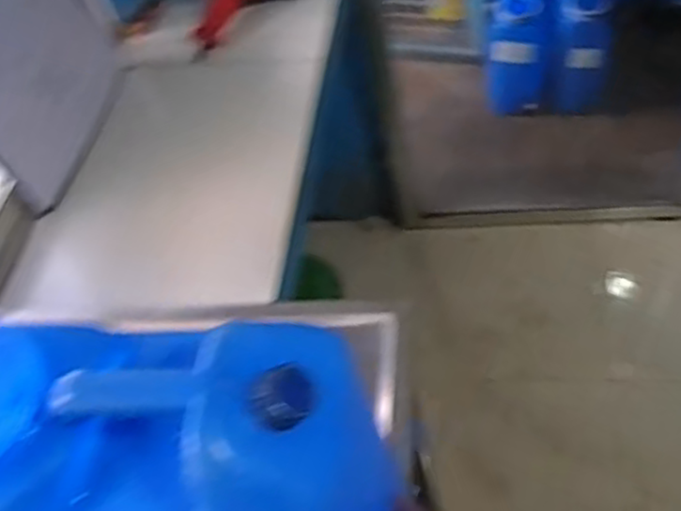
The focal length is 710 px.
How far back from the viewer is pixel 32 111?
1.191 m

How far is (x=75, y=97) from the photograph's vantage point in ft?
4.148

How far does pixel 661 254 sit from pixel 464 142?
2.444 feet

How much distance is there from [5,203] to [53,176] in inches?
3.39

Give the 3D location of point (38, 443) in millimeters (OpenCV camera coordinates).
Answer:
(-193, 123, 510)

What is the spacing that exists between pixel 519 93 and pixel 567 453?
1.179 m

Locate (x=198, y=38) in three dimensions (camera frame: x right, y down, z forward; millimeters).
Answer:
(-257, -408, 1389)

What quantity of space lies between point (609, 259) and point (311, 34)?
1.081 metres

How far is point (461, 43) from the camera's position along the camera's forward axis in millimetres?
2406

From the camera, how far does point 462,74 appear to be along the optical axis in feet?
7.537

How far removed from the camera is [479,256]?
2015 millimetres

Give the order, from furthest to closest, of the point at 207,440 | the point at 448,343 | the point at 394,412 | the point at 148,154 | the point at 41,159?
the point at 448,343 → the point at 148,154 → the point at 41,159 → the point at 394,412 → the point at 207,440

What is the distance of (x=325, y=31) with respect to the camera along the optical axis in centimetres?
140.5

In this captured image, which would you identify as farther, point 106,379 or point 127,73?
point 127,73

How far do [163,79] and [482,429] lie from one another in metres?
1.089

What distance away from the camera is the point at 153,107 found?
1.353 metres

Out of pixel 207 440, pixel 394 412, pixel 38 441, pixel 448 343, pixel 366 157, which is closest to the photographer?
pixel 207 440

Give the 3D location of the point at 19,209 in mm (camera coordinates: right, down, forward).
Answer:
(-479, -73, 1186)

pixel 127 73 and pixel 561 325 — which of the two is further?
pixel 561 325

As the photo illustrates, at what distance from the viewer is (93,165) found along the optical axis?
1276 mm

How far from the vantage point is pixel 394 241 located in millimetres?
2091

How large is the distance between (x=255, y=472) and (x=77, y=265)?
838 mm
